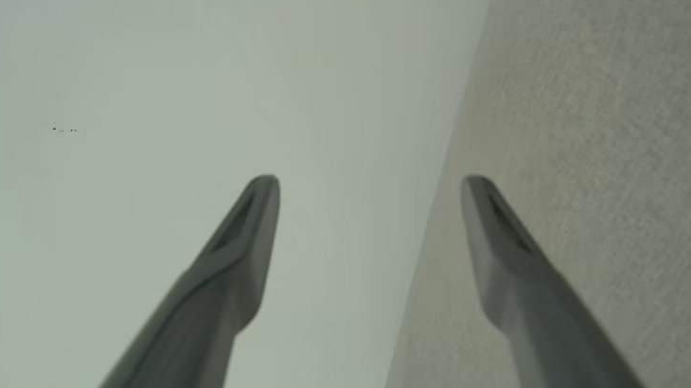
How far back from the lens is the surface at (30,63)? Looks like 24.8 inches.
depth of the surface at (426,318) The depth is 18.4 inches.
The surface at (129,260) closer than the surface at (589,44)? No
What depth does the camera see the surface at (62,61) at? It's about 24.8 inches away.
closer one? the surface at (373,183) / the surface at (25,323) The surface at (373,183) is in front.
